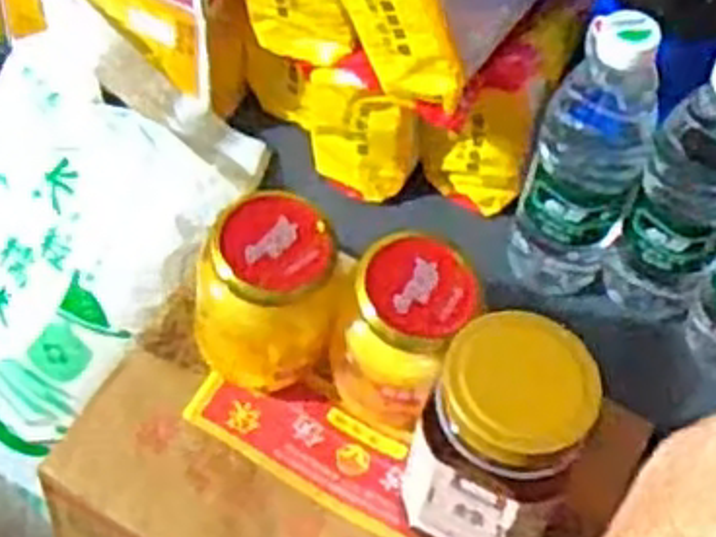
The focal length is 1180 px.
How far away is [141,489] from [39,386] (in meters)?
0.216

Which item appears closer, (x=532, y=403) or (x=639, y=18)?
(x=532, y=403)

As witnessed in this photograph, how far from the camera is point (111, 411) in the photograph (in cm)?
71.8

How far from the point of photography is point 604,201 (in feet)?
2.453

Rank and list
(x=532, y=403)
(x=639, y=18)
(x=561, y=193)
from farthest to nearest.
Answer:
(x=561, y=193) > (x=639, y=18) > (x=532, y=403)

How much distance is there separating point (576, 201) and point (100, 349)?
14.22 inches

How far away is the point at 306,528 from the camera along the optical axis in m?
0.701

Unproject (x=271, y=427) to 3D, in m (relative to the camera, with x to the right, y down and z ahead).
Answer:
(-0.054, 0.095, 0.735)

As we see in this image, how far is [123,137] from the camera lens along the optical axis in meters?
0.820

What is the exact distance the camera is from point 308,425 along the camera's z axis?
0.743m

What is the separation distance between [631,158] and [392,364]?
197mm

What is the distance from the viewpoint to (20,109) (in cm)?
85.1

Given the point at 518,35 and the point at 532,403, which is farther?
the point at 518,35

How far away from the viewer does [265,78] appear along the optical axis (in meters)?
0.888

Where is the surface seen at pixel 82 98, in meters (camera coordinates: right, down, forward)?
(-0.200, -0.123, 0.837)

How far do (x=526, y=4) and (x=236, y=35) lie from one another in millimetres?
234

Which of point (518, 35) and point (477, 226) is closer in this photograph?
point (518, 35)

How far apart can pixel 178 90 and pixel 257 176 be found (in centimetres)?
8.7

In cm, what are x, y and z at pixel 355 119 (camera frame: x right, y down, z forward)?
(-0.2, -10.3, 81.3)

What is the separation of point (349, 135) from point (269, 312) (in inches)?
7.65

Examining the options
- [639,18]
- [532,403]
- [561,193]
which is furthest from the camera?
[561,193]

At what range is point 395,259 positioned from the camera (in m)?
0.672

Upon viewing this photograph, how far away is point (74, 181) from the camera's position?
82.3cm
